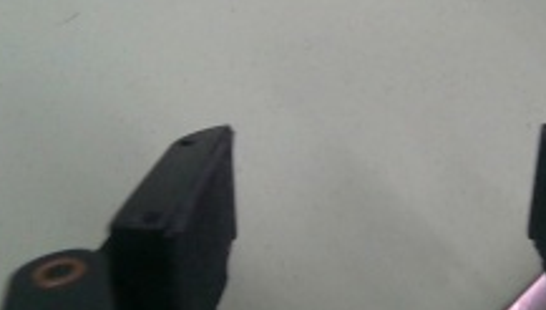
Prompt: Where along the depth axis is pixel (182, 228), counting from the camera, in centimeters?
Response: 7.1 cm.

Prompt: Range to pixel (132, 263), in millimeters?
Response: 72 mm.

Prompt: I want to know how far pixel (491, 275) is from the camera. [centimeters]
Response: 15.7 cm.

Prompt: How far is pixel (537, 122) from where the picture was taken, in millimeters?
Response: 164 mm.

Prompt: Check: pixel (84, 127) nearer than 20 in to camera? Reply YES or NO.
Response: YES.

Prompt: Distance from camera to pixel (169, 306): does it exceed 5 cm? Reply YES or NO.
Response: YES.

